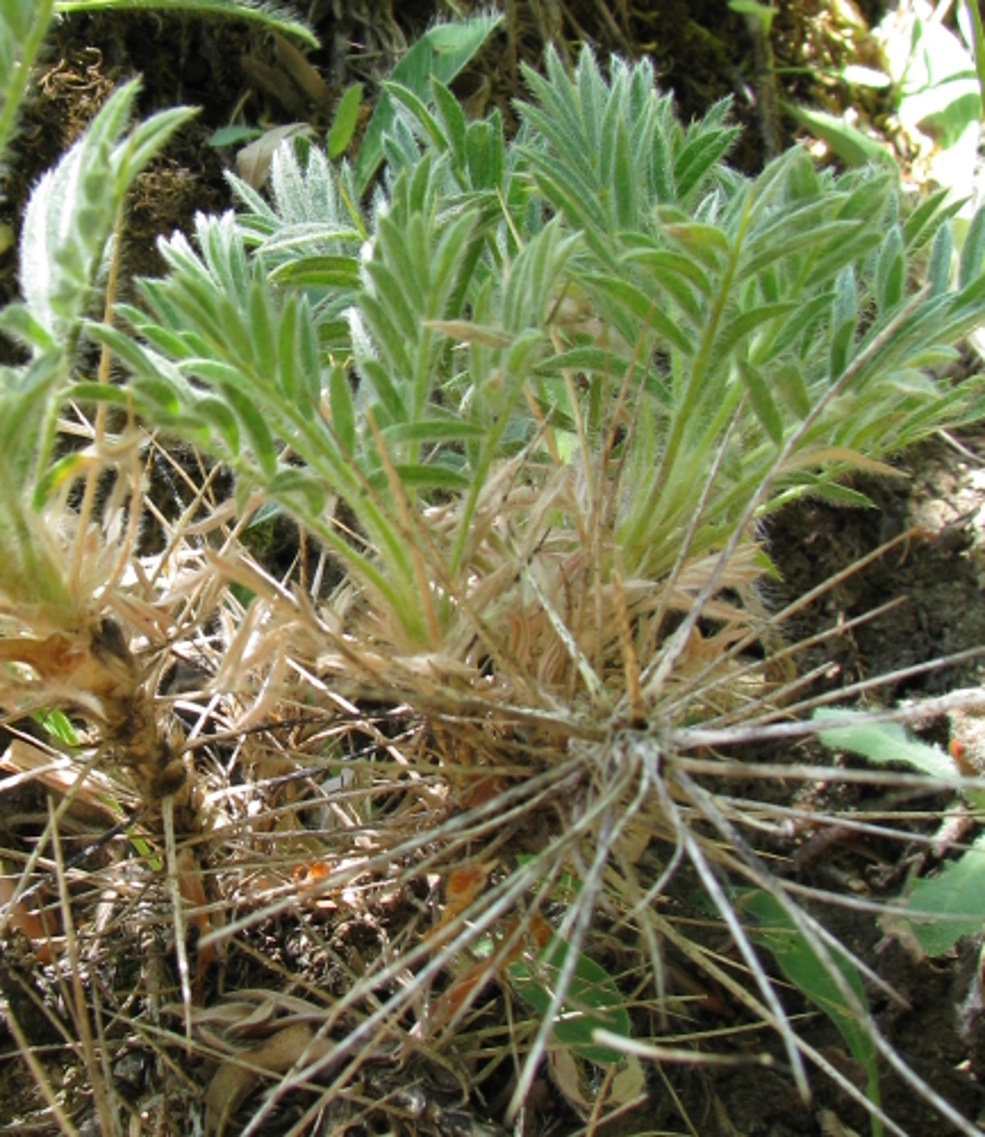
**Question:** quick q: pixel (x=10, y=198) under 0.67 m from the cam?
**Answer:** yep

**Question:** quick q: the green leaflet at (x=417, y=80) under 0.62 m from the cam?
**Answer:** yep

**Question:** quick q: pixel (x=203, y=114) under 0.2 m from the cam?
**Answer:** nope

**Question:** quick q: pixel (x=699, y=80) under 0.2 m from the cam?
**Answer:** nope

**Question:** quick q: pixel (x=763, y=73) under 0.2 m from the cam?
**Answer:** nope

